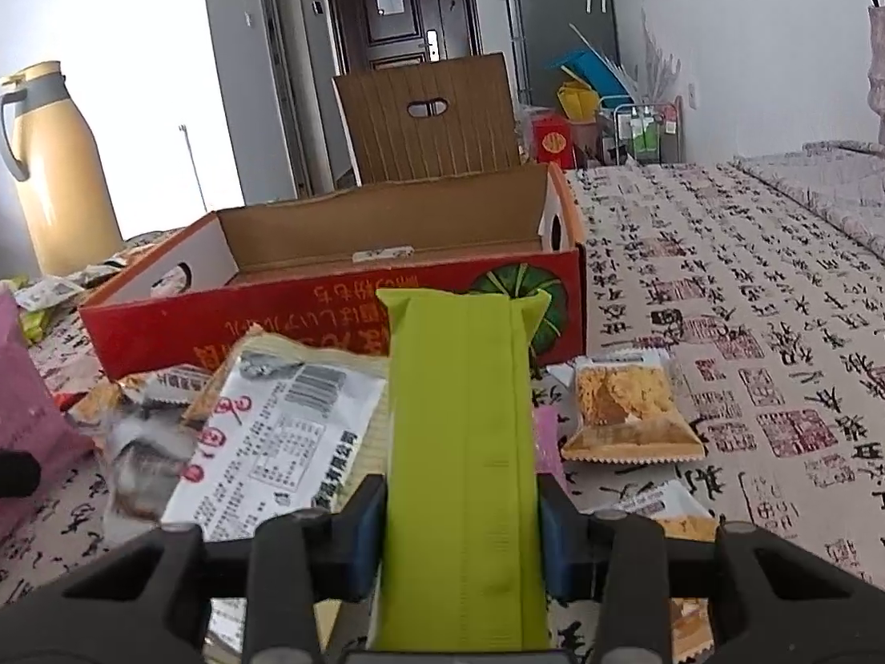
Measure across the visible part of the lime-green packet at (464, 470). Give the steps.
Actual size: about 3.1 cm
Endpoints: (388, 470), (535, 470)
Size in pixels = 535 - 388 = 147 px
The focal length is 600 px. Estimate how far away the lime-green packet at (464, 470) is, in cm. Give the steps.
Distance = focal length * actual size / size in pixels = 600 * 3.1 / 147 = 12.7 cm
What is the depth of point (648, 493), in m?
0.20
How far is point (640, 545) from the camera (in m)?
0.08
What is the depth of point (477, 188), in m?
0.50
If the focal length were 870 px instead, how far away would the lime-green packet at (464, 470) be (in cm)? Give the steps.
Distance = focal length * actual size / size in pixels = 870 * 3.1 / 147 = 18.3 cm
